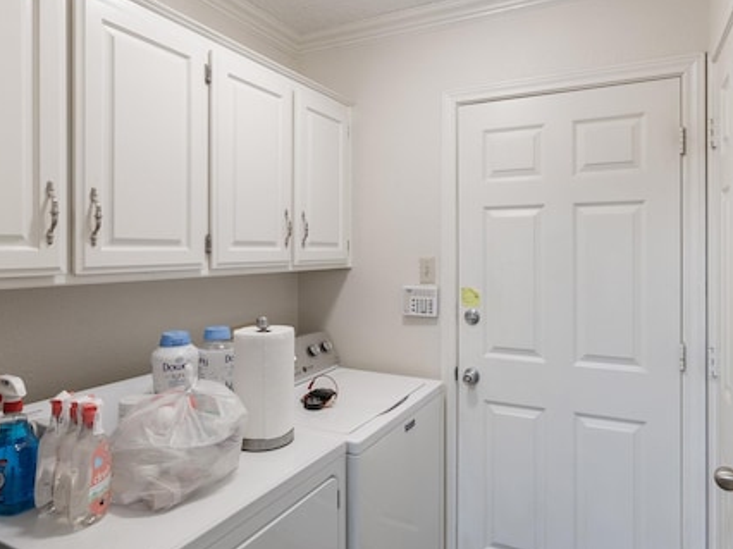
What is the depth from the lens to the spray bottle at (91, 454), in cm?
93.7
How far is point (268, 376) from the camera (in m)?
1.282
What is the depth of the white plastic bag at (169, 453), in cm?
101.5
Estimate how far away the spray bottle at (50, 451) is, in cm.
97.1
